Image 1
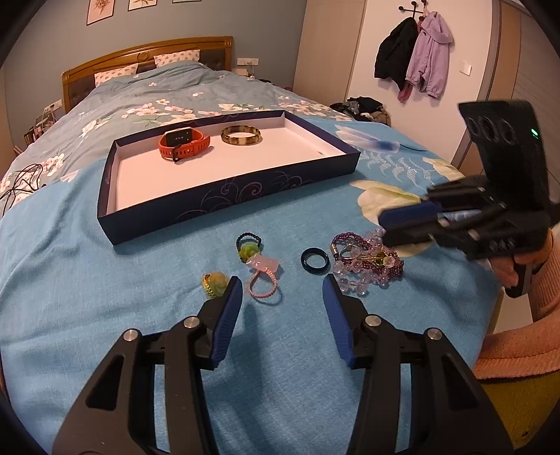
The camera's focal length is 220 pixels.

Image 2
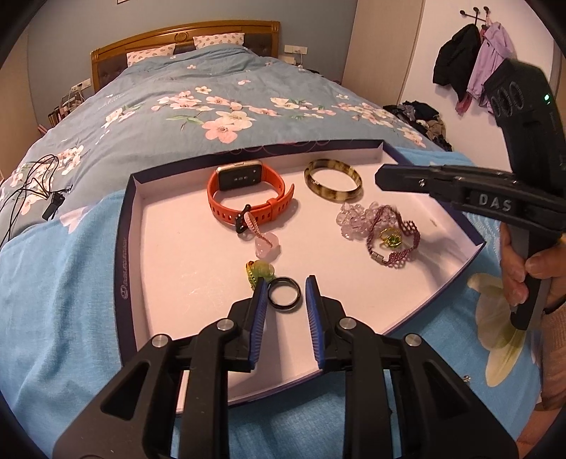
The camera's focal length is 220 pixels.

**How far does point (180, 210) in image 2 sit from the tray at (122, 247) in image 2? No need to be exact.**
Looks like 7 cm.

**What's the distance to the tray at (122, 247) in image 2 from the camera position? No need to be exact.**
It's about 11 cm away.

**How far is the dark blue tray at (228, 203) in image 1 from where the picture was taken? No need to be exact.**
The camera is 19 cm from the dark blue tray at (228, 203) in image 1.

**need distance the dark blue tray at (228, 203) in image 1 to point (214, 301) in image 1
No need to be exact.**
approx 11 cm

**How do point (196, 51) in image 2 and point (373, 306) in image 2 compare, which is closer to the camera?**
Point (373, 306) in image 2, I think.

